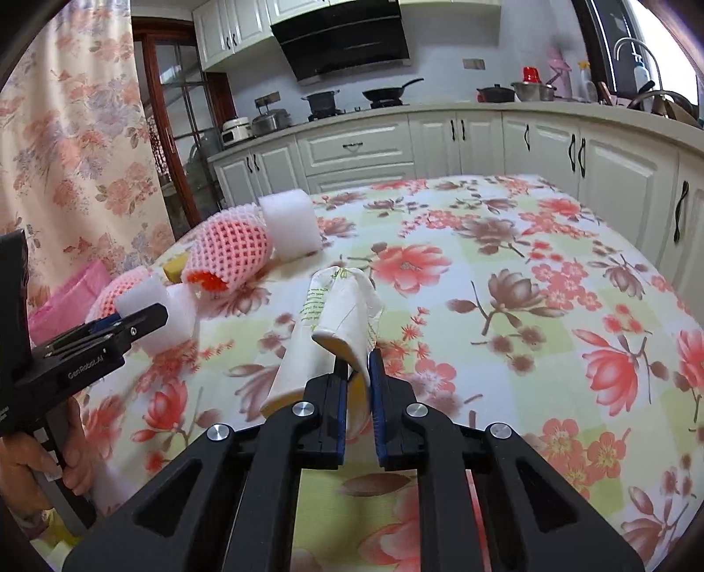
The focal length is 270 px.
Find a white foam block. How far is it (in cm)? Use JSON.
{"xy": [289, 215], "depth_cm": 27.1}
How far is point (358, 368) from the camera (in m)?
0.100
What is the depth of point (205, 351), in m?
0.205
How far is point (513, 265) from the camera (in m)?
0.217
